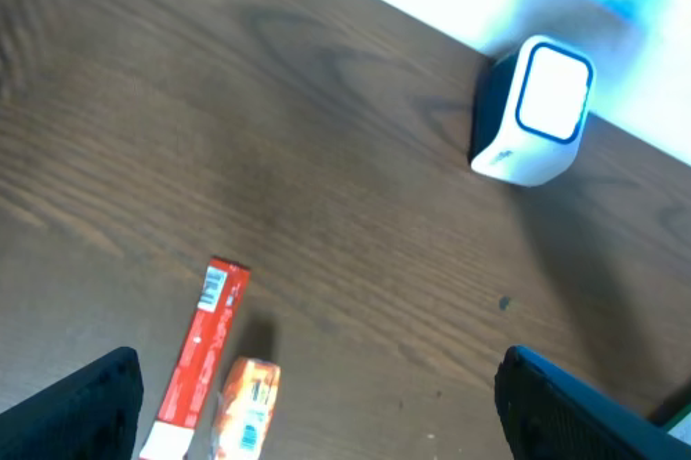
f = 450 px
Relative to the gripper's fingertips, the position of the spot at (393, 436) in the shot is lower.
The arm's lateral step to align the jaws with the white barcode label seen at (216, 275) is 3.0 inches to the left.
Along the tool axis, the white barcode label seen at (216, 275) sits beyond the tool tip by 8.9 inches.
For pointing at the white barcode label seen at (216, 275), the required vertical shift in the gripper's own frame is down.
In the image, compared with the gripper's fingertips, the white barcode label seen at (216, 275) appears higher.
